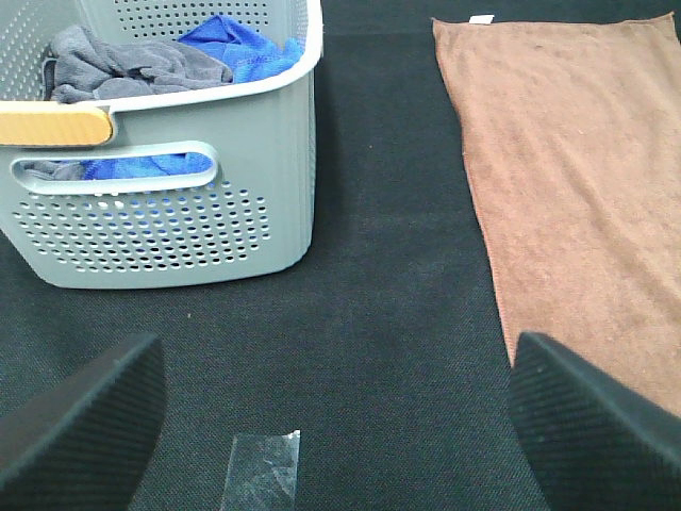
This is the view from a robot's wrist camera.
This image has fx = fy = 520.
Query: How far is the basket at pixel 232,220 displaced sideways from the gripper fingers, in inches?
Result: Left by 2.8in
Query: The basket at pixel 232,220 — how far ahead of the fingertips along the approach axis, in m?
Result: 0.250m
